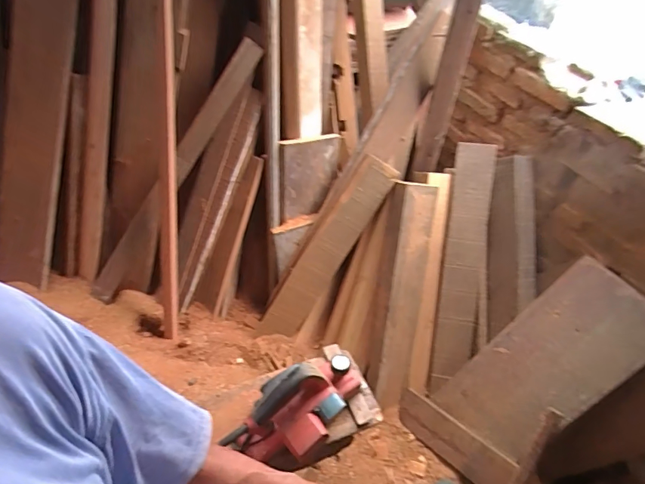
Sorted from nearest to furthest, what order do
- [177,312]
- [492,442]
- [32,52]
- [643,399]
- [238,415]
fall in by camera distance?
[238,415] → [32,52] → [643,399] → [492,442] → [177,312]

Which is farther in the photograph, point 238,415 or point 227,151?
point 227,151

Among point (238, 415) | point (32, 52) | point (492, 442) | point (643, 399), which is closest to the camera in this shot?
point (238, 415)

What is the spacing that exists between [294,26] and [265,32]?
7.5 cm

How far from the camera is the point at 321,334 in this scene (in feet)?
4.487

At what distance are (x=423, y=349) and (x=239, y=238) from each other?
70.1 centimetres

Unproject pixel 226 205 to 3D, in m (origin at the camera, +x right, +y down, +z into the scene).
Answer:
(-0.281, -0.108, 1.234)

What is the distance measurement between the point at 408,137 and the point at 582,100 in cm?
51.4

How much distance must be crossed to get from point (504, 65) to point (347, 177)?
2.041 feet

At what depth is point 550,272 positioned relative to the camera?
4.233 feet

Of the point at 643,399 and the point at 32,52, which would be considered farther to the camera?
the point at 643,399

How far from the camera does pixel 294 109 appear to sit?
3.808 feet

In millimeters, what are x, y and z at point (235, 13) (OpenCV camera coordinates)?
(-213, -559, 1036)

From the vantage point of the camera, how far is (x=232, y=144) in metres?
1.159

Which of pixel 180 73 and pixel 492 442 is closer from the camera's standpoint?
pixel 180 73

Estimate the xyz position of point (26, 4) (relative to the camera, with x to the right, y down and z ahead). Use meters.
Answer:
(-0.629, -0.506, 0.910)

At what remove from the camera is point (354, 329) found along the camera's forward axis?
1323 millimetres

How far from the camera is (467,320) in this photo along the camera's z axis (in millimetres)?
1343

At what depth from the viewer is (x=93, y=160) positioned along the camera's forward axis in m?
1.101

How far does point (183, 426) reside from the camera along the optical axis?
1.338 ft

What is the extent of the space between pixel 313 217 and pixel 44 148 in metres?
0.726

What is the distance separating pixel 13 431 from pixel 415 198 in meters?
1.118

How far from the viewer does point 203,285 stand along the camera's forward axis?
1310 millimetres
